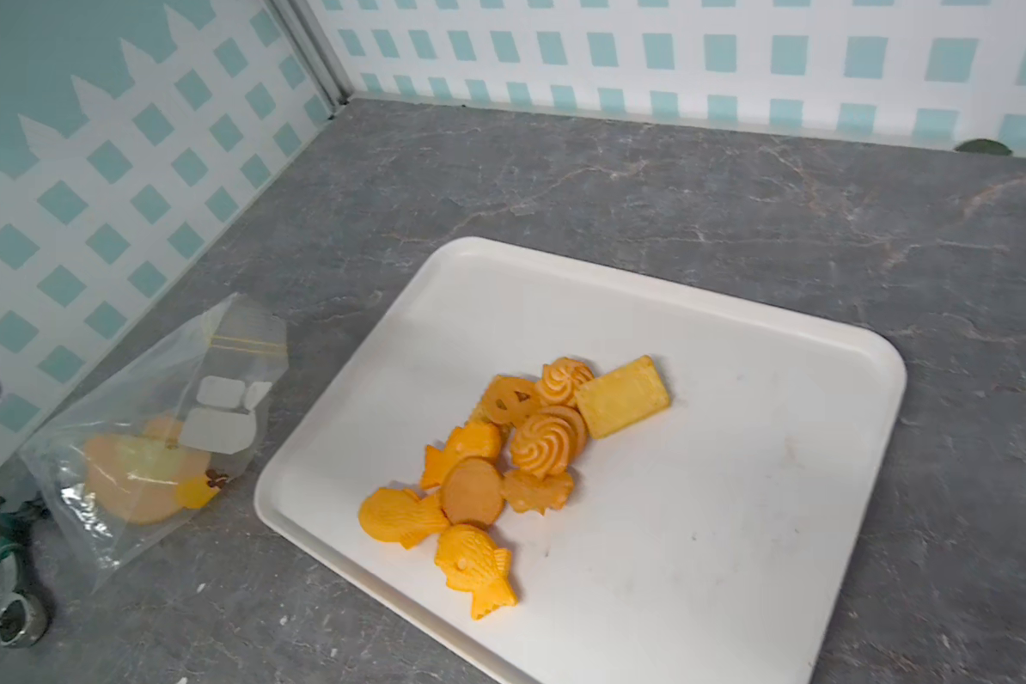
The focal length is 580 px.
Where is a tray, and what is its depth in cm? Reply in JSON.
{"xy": [677, 583], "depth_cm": 32.5}
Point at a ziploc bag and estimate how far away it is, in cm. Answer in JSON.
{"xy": [138, 454], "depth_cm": 38.8}
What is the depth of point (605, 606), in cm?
32.8
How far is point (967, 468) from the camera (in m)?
0.320
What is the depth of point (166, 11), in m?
0.610
